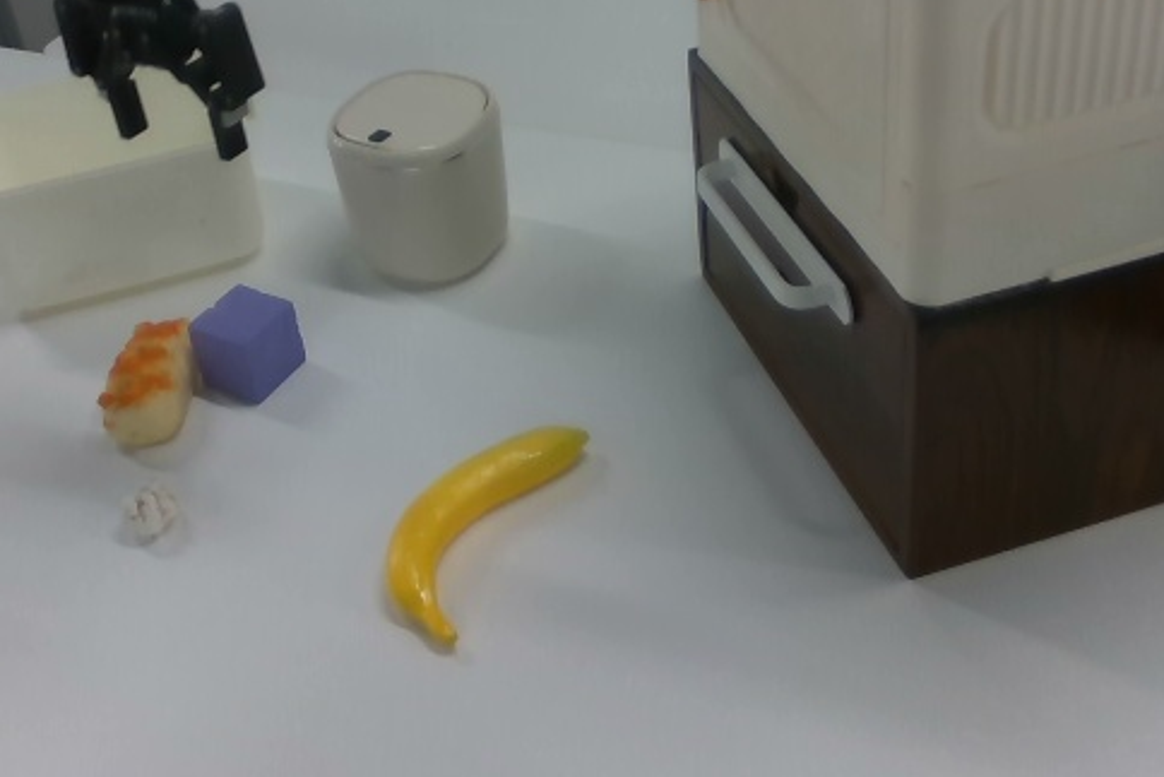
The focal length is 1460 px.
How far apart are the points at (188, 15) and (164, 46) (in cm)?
2.7
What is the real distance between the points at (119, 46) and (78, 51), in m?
0.051
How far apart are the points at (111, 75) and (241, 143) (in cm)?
10.2
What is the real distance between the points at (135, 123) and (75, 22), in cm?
8.1
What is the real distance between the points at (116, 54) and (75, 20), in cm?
4.3
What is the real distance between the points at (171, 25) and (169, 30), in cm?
0.5
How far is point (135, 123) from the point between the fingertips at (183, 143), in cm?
4.4
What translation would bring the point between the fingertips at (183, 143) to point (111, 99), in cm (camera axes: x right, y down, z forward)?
-4.8, -2.9, 0.1
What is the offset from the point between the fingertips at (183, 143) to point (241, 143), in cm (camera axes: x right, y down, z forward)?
4.4, 0.1, -3.6
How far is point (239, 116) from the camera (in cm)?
92.7
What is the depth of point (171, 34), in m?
0.902
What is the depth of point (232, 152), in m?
0.934
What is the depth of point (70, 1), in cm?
94.7
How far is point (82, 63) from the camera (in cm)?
96.6
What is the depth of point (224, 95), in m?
0.901
